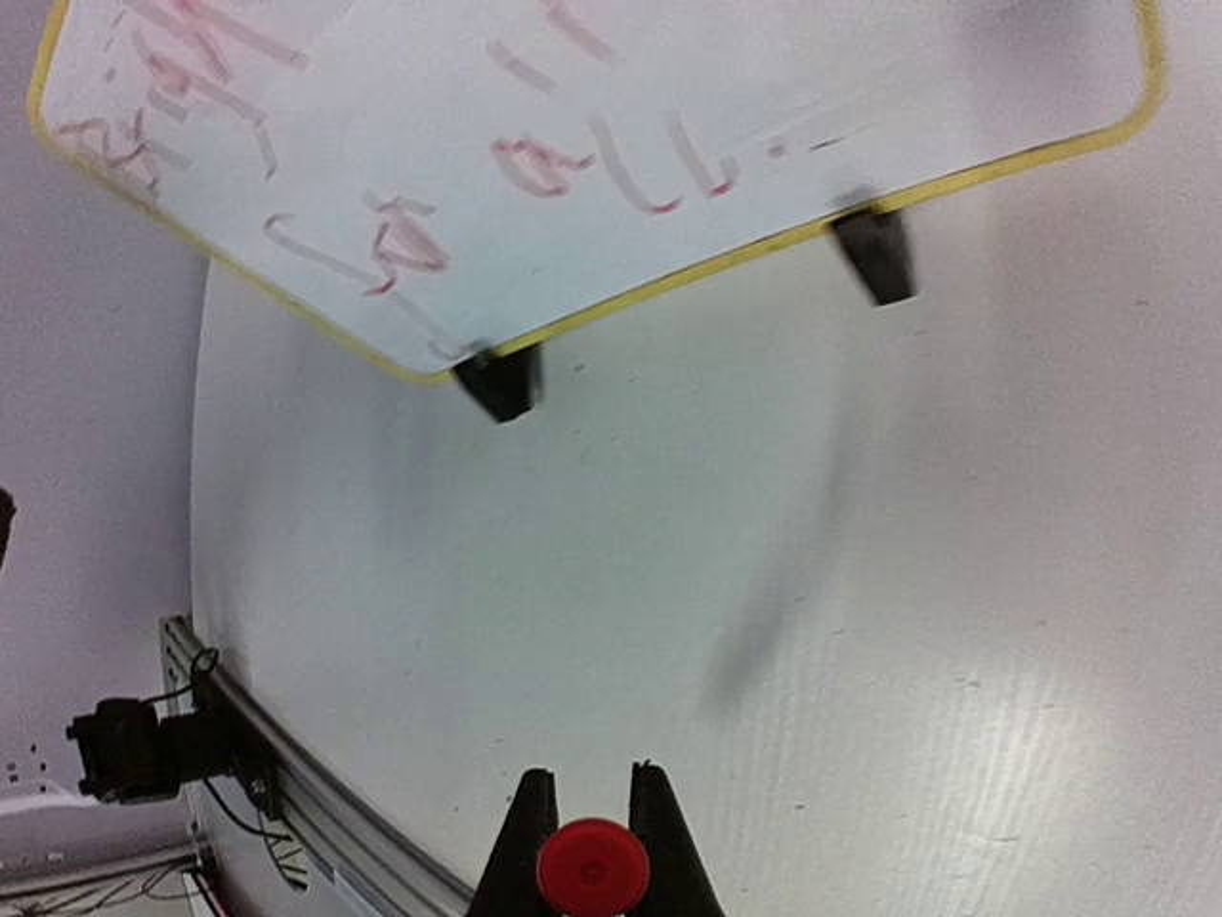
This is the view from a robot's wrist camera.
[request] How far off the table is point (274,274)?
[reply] It's 102 millimeters up.
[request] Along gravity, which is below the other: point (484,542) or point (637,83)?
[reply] It's point (484,542).
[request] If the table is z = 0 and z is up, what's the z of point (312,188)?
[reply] Its height is 113 millimeters.
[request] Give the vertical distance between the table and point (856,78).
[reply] Its height is 60 millimeters.
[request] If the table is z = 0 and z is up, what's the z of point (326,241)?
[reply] Its height is 97 millimeters.
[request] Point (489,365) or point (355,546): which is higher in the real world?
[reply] It's point (489,365).
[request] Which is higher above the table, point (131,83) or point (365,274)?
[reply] Point (131,83) is higher.
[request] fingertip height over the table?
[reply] The tips are 124 millimeters up.
